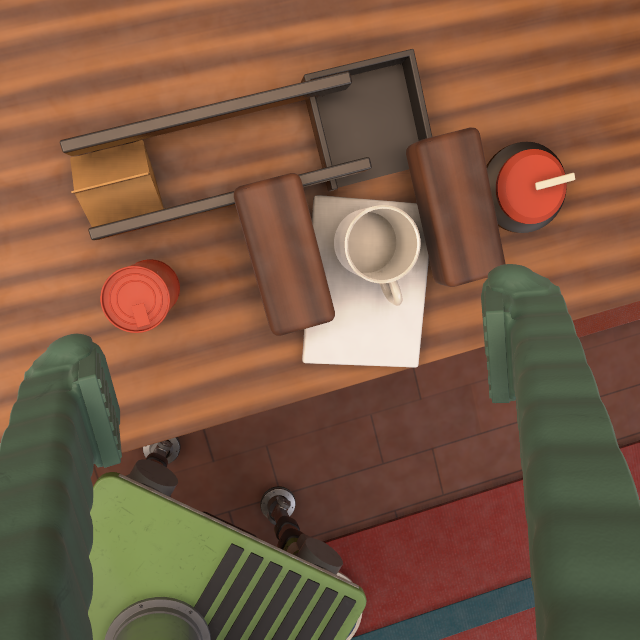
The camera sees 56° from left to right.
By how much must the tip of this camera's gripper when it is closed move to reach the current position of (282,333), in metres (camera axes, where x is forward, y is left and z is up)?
(0.477, 0.036, -0.005)

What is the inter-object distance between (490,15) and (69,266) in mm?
623

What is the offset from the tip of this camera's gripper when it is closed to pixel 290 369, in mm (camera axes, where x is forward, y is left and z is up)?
(575, 31, -55)

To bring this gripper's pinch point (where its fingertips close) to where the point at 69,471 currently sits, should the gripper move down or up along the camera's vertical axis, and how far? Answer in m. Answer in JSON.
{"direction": "down", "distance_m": 0.025}

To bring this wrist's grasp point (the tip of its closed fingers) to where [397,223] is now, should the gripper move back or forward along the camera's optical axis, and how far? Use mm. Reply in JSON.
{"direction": "forward", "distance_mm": 516}

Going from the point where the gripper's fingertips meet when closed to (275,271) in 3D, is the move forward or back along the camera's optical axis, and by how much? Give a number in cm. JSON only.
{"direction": "forward", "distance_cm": 46.2}

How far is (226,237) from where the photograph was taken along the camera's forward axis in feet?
2.526

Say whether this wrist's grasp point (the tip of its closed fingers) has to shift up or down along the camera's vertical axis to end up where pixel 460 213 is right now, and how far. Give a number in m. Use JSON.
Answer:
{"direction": "up", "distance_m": 0.138}

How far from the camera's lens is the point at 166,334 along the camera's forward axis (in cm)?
77.8

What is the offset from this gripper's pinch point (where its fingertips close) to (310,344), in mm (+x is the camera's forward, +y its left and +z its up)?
(562, 4, -21)

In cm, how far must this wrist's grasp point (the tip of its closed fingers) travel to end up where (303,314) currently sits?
47.5

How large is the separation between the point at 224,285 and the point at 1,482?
0.649 meters

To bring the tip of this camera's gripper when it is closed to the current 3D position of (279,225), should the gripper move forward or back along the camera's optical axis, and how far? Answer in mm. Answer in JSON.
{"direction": "forward", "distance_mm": 455}

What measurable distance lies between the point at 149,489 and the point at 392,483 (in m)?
0.823

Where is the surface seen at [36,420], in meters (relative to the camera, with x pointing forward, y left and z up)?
(0.168, 0.079, -0.028)

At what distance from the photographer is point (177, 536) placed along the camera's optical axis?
1118 mm

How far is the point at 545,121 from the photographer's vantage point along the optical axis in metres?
0.807

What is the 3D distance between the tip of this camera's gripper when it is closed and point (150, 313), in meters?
0.449

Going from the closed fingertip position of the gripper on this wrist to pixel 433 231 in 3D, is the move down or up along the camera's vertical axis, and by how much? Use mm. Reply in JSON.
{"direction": "up", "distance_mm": 118}

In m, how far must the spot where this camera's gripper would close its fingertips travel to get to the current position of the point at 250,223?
0.471
